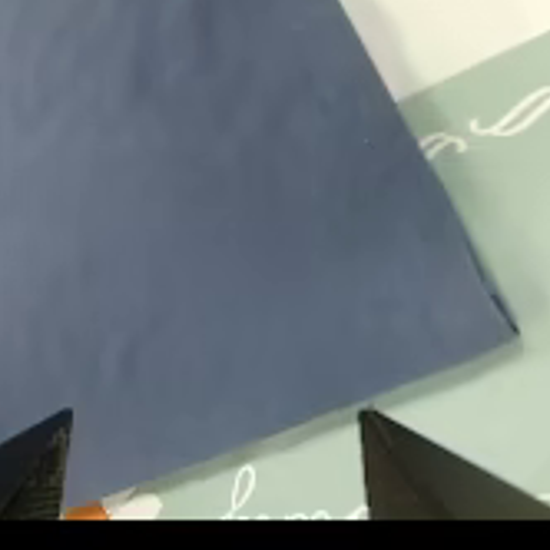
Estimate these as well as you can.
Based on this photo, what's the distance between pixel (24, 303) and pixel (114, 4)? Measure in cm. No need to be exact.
Around 16 cm, point to point.
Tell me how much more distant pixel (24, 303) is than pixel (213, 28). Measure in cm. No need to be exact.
Looks like 9 cm.
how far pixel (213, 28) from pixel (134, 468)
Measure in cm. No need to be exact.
Best guess: 21 cm.
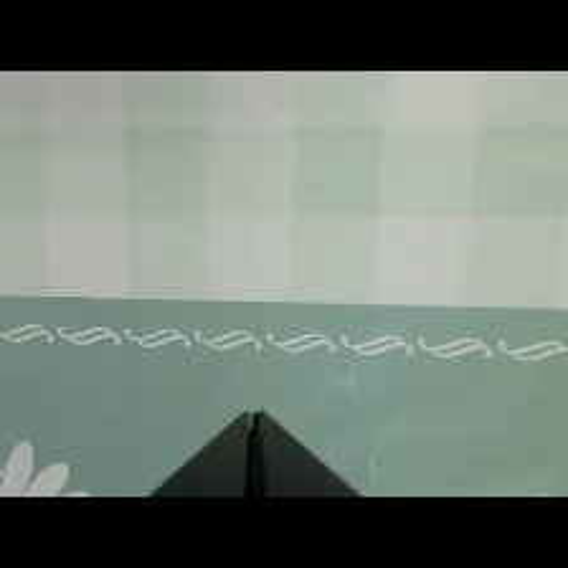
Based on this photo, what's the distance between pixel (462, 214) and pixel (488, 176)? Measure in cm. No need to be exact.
Around 2 cm, point to point.
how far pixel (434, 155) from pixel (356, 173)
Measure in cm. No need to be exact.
Best guess: 4 cm.
